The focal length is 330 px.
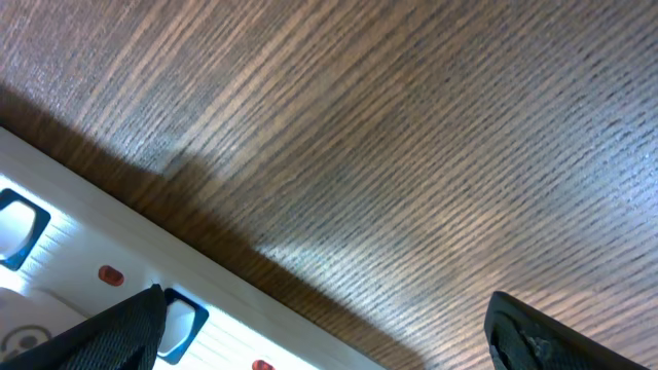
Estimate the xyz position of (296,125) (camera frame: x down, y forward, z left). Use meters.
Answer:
(-0.017, 0.096, 0.008)

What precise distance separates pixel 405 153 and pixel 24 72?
118 mm

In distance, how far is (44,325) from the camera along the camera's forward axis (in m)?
0.084

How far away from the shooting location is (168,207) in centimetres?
11.1

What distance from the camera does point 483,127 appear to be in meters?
0.090

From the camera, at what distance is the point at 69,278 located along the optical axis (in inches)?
3.84

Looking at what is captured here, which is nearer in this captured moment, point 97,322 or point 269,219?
point 97,322

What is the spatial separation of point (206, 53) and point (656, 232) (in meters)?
0.136

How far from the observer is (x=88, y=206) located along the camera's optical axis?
102mm

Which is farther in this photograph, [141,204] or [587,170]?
[141,204]

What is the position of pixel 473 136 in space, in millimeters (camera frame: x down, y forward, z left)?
(-13, 91, -40)

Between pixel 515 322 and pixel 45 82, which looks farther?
pixel 45 82

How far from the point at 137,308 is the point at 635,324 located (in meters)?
0.146

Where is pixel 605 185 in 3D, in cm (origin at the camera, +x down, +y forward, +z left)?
(0.0, 9.1, -7.7)

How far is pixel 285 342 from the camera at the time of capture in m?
0.104

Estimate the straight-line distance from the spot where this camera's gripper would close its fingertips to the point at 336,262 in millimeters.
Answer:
18

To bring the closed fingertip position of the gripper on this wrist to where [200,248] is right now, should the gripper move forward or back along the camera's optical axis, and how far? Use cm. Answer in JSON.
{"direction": "forward", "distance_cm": 2.1}

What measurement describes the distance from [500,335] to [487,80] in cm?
6.7

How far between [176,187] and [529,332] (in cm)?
10.6

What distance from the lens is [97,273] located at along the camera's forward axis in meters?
0.098

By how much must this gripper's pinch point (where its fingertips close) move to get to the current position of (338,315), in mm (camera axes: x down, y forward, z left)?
(11, 23, -5)

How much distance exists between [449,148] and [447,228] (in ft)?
0.082

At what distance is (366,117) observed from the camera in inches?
3.66

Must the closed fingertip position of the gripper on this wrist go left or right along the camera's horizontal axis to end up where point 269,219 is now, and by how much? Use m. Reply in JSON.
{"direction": "left", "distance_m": 0.018}

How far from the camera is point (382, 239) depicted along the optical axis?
0.105 m
